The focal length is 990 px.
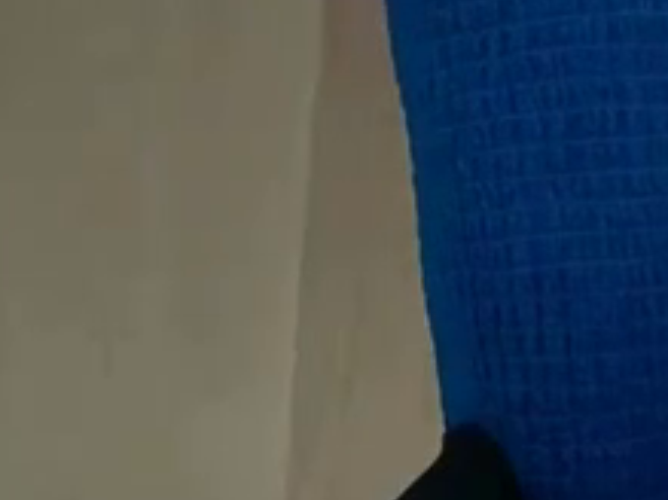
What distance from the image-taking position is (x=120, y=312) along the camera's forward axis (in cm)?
34.7

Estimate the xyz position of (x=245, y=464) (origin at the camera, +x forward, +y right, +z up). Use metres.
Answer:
(0.338, -0.028, -0.072)

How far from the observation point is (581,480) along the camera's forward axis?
90 mm

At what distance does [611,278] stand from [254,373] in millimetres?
254

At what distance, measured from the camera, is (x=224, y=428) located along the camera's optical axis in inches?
13.36

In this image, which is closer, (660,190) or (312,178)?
(660,190)

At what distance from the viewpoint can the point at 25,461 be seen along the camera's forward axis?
0.359 m

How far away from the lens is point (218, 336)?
1.110 ft

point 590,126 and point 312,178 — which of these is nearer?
point 590,126

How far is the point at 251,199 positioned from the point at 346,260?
3.7cm

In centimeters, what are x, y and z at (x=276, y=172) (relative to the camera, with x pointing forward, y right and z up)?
(33.1, -1.7, 2.5)

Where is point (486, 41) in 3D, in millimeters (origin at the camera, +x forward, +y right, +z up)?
(93, 15, 20)

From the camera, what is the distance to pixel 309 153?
0.327 m

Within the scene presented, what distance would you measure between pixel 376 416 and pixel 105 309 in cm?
9.7

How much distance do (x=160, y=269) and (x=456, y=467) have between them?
262mm

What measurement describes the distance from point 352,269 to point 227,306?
0.144 feet

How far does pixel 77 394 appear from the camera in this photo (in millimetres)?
352

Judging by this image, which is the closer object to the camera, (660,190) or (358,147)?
(660,190)

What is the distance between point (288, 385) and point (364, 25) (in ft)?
0.389

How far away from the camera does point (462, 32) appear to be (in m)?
0.095

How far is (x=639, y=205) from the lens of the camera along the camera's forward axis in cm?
8.9
